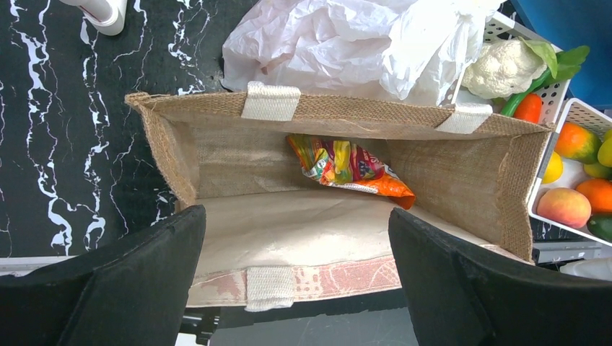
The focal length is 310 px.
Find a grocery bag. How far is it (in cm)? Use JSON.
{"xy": [347, 43], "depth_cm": 28.7}
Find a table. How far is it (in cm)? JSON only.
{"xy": [66, 144], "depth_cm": 38.5}
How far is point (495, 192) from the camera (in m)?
0.304
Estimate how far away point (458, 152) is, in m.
0.346
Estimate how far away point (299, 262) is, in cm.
26.0
